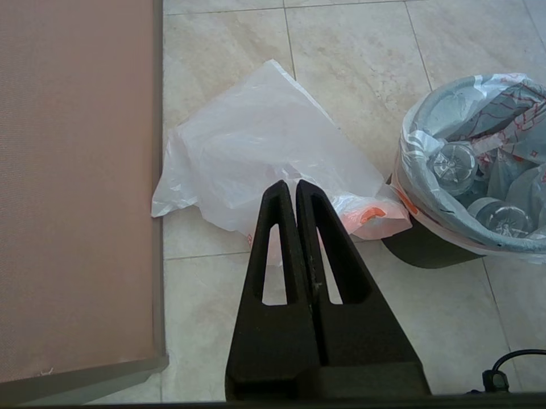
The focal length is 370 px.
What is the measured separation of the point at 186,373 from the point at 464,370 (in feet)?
1.548

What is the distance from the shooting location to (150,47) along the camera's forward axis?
76.4cm

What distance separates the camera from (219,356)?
0.608m

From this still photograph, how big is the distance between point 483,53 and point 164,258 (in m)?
0.856

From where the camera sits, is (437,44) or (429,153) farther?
(437,44)

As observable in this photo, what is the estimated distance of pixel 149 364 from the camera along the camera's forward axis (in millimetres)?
520

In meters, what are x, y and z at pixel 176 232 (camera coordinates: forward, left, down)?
(0.675, 0.178, 0.052)

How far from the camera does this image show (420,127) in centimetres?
47.7

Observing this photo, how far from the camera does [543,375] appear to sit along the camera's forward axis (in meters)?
0.653

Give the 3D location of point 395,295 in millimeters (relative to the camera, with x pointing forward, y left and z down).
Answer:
(685, -221, 166)

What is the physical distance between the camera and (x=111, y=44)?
0.553 meters

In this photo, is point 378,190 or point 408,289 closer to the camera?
point 378,190

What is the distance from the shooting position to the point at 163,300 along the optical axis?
0.628 m

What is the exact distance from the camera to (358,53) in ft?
2.900

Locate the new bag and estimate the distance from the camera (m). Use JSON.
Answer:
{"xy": [263, 137], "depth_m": 0.551}

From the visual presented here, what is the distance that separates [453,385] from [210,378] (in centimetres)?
41.0

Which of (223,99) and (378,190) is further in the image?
(223,99)

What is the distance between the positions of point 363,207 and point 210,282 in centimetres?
34.1
